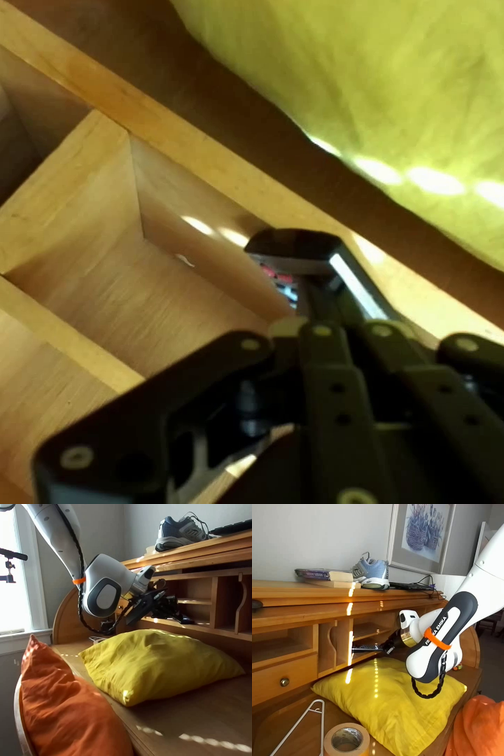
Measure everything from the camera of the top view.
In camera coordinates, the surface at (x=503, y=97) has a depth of 16 centimeters.
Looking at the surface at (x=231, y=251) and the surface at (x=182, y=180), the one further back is the surface at (x=231, y=251).
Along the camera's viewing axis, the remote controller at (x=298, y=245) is 19 centimeters out.
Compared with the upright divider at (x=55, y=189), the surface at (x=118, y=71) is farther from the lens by 18 centimeters.
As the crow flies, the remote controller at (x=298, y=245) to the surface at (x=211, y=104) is 21 centimeters.
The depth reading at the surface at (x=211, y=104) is 37 centimeters.
